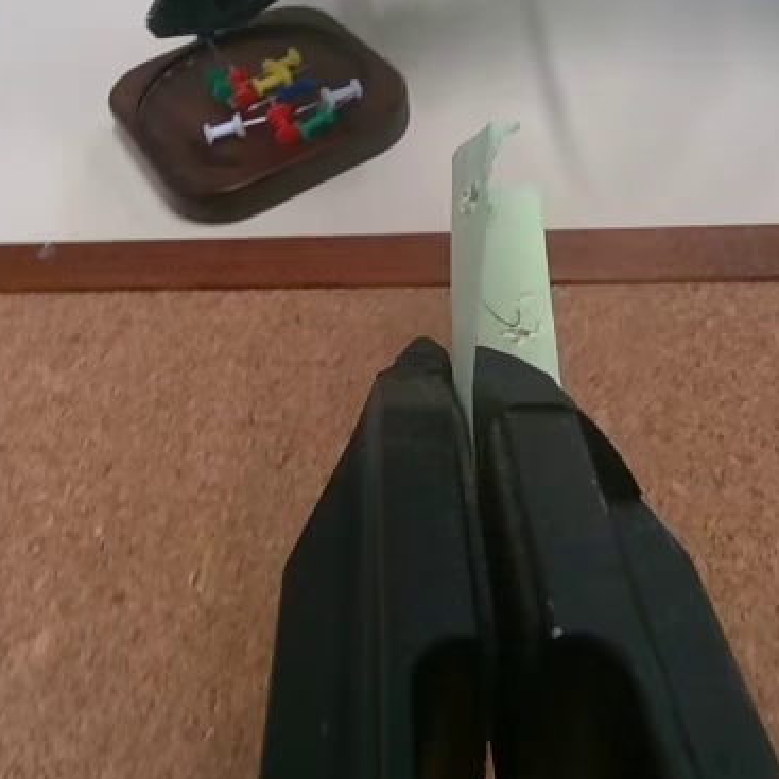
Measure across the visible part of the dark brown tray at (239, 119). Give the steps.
Physical size ≈ 8.4 cm
Edge pixels: (148, 164), (375, 53)
Size in the image = sqrt((375 - 148)^2 + (164 - 53)^2) = 253 px
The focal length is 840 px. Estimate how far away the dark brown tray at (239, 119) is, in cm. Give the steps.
Depth = focal length * physical size / size in the image = 840 * 8.4 / 253 = 27.9 cm
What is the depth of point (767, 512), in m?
0.17
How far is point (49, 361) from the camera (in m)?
0.22
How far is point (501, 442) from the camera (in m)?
0.07
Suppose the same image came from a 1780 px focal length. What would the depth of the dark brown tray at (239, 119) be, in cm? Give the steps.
Depth = focal length * physical size / size in the image = 1780 * 8.4 / 253 = 59.1 cm
